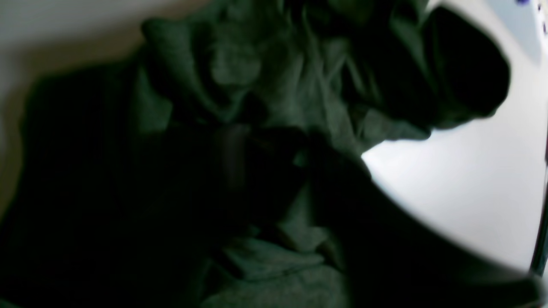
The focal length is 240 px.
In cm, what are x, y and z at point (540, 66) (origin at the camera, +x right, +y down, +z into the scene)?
(40.7, -13.5, 35.0)

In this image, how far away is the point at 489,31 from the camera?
0.975ft

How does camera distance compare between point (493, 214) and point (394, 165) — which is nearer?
point (394, 165)

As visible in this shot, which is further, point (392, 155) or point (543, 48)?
point (543, 48)

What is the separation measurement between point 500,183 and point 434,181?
126 millimetres

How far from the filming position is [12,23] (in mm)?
114

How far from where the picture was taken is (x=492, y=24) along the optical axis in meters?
0.301

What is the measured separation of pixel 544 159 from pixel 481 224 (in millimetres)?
183

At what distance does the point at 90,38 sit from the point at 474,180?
1.209 ft

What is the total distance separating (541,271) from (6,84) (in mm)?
584

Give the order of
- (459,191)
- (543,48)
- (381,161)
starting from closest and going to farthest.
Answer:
(381,161) → (459,191) → (543,48)

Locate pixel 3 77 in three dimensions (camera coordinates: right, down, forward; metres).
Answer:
(-0.133, -0.038, 0.112)

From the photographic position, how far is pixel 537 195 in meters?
0.325

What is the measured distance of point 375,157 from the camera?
0.182 m

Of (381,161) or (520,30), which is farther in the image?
(520,30)

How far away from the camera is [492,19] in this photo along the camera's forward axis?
30.2 cm

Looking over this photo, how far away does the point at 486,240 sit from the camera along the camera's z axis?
0.899 ft

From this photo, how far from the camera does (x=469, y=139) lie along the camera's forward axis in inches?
10.43

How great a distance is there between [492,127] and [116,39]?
0.389 metres

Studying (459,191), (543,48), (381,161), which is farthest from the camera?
(543,48)

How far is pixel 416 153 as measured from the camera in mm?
225

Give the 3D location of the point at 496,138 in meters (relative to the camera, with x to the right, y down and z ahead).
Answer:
(0.275, -0.020, 0.287)

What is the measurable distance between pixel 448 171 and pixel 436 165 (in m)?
0.019
